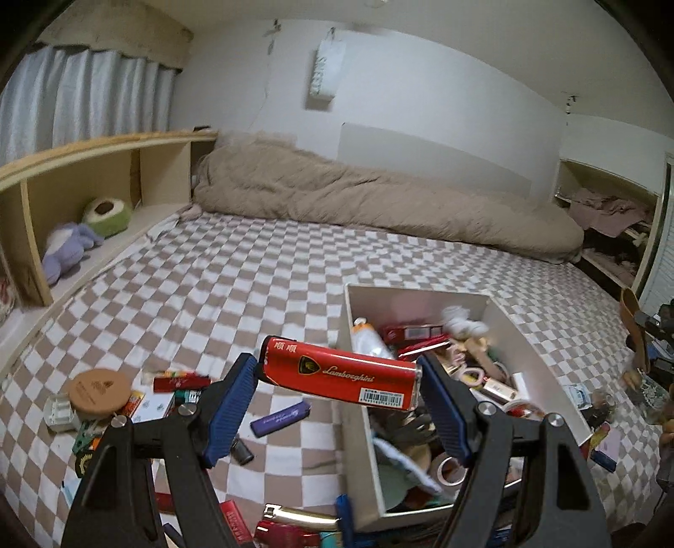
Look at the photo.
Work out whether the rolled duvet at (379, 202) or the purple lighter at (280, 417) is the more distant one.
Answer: The rolled duvet.
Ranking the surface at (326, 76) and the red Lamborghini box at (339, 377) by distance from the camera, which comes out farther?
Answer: The surface at (326, 76).
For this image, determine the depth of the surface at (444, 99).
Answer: Approximately 93.6 centimeters.
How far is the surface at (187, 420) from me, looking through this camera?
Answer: Approximately 6.4 centimeters.
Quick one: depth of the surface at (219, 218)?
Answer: Approximately 81.8 centimeters.
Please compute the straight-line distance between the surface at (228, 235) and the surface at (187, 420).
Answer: Approximately 73.0 centimeters.
